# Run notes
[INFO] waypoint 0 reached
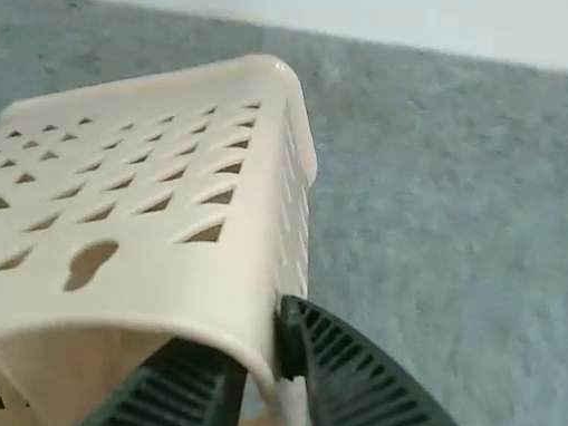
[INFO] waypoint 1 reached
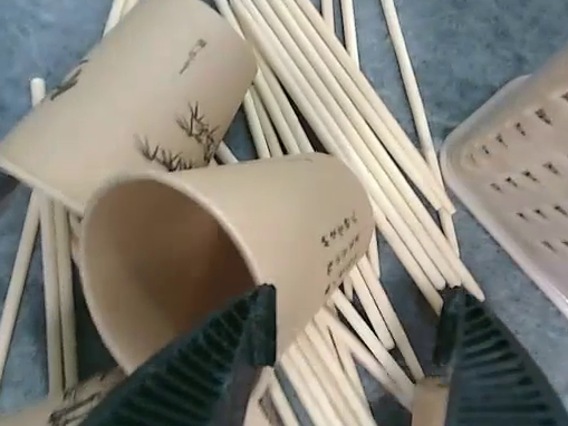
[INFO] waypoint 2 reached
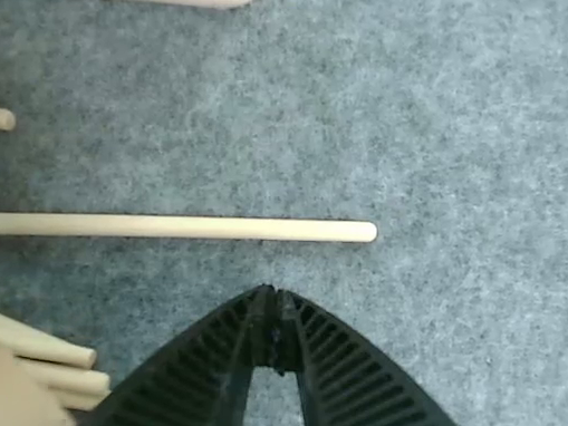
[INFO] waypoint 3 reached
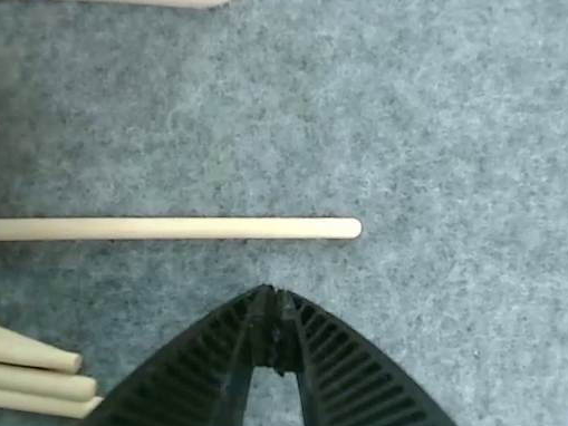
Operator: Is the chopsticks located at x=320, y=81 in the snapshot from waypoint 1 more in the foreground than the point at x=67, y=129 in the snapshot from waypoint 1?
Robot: No
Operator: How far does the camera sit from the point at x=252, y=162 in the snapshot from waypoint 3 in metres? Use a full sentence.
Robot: The camera is separated from the point at x=252, y=162 in the snapshot from waypoint 3 by 0.144 meters.
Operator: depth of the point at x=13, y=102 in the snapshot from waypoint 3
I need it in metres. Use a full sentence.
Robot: The point at x=13, y=102 in the snapshot from waypoint 3 has a depth from the camera of 0.146 meters.
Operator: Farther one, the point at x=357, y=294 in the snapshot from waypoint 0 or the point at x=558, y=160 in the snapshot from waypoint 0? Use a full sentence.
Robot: Depth comparison of the point at x=357, y=294 in the snapshot from waypoint 0 and the point at x=558, y=160 in the snapshot from waypoint 0: the farther is the point at x=558, y=160 in the snapshot from waypoint 0.
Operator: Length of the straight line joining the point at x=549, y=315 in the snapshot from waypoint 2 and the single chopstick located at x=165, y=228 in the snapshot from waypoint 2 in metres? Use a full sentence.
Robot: In the real scene, the point at x=549, y=315 in the snapshot from waypoint 2 and the single chopstick located at x=165, y=228 in the snapshot from waypoint 2 are separated by 0.109 meters, point to point.
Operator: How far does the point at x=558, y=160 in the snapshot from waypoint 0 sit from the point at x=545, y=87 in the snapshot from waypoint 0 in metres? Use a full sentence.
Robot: The point at x=558, y=160 in the snapshot from waypoint 0 lies at a distance from the point at x=545, y=87 in the snapshot from waypoint 0 of about 0.066 meters.
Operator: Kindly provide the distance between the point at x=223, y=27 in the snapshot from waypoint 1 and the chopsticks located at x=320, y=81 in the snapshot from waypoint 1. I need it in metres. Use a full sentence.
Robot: The direct distance between the point at x=223, y=27 in the snapshot from waypoint 1 and the chopsticks located at x=320, y=81 in the snapshot from waypoint 1 works out to 0.056 meters.
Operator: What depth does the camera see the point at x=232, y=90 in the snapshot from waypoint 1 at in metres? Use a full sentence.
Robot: Seen from the camera, the point at x=232, y=90 in the snapshot from waypoint 1 lies at a depth of 0.206 meters.
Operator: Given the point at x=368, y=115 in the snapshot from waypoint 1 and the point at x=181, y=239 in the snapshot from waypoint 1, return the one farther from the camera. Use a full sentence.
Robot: Depth comparison of the point at x=368, y=115 in the snapshot from waypoint 1 and the point at x=181, y=239 in the snapshot from waypoint 1: the farther is the point at x=368, y=115 in the snapshot from waypoint 1.
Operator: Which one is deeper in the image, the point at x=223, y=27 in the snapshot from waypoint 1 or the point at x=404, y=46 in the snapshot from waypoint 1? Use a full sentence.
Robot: As for the point at x=404, y=46 in the snapshot from waypoint 1 and the point at x=223, y=27 in the snapshot from waypoint 1, the farther away is the point at x=404, y=46 in the snapshot from waypoint 1.
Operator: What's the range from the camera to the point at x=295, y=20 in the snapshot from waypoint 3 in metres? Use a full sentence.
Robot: Seen from the camera, the point at x=295, y=20 in the snapshot from waypoint 3 lies at a depth of 0.150 meters.
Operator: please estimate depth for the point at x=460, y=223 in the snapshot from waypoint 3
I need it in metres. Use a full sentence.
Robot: The z-distance from the camera to the point at x=460, y=223 in the snapshot from waypoint 3 is 0.142 meters.
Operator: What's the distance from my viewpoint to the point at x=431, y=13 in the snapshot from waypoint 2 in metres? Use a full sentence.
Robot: The range from the camera to the point at x=431, y=13 in the snapshot from waypoint 2 is 0.151 meters.
